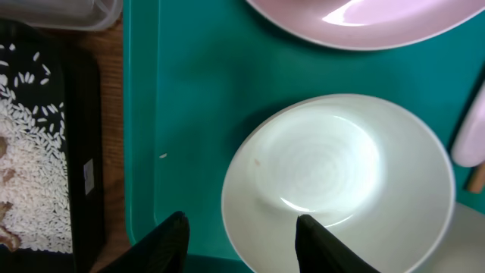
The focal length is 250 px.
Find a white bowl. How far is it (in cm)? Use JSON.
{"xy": [341, 182], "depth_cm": 16.8}
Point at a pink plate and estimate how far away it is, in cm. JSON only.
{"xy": [364, 23], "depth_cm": 14.3}
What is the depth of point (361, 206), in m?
0.168
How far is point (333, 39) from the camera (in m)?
0.134
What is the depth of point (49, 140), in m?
0.178
